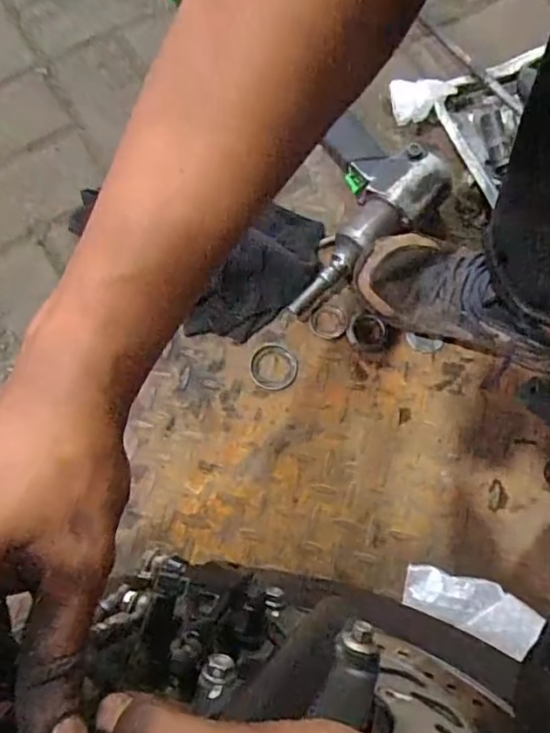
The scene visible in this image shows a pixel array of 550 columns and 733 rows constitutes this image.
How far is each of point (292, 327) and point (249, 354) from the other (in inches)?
2.35

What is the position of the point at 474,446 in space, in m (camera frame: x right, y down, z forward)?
(0.221, 0.089, 0.611)

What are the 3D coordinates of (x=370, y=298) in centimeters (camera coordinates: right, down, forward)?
(10.2, -7.2, 58.7)

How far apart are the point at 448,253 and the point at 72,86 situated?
51.1cm

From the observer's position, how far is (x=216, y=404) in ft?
2.021

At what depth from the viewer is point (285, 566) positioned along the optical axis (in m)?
0.578

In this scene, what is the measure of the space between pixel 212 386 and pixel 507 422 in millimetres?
333

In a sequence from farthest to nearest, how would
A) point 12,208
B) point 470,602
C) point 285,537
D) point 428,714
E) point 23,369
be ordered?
point 12,208, point 285,537, point 470,602, point 428,714, point 23,369

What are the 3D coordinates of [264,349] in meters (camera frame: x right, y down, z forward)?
(-0.012, -0.020, 0.635)

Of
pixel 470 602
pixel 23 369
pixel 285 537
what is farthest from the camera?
pixel 285 537

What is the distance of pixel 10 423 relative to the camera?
0.193 m

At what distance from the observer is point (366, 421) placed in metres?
0.618

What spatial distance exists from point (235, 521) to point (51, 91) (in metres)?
0.576

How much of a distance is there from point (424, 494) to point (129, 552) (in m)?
0.321

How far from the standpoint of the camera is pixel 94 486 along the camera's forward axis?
0.652 ft

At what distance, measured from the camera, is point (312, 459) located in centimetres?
60.7

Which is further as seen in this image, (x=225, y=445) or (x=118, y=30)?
(x=118, y=30)

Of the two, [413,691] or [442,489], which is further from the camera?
[442,489]

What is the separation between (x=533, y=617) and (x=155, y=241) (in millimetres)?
501

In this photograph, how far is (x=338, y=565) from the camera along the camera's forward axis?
580mm

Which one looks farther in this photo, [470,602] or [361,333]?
[361,333]

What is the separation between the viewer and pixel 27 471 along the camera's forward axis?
0.186 metres

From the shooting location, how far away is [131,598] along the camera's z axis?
314mm
